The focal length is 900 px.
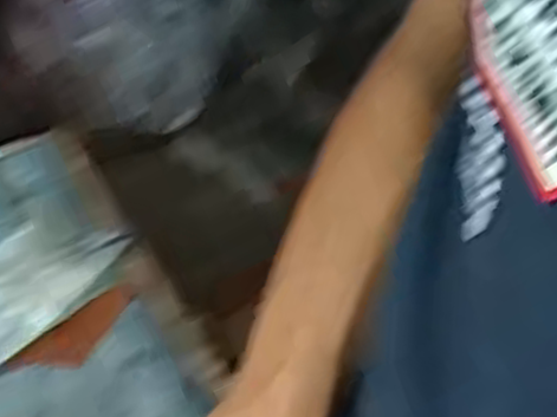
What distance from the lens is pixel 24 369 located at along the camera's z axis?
0.538m

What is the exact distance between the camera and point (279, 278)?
0.450 meters

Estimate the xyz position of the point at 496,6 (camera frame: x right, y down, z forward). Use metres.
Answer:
(0.061, -0.059, 0.287)

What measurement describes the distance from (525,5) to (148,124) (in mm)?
1617

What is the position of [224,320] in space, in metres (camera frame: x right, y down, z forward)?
(-0.103, 0.208, 1.672)

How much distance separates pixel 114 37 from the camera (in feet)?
5.926

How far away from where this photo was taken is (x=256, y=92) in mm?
1980

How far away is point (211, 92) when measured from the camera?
1.921 m

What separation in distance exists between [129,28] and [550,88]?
1625mm

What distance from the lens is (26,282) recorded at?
0.580 metres

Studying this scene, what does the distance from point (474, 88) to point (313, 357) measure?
0.527ft

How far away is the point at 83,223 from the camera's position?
0.614 m

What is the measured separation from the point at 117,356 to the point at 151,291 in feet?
0.182

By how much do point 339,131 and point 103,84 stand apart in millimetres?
1405

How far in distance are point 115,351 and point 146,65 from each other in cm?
136.1

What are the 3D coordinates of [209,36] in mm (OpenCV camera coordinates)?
(-148, -360, 1913)

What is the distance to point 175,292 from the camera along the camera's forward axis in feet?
1.929

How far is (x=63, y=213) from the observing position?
62.1 centimetres
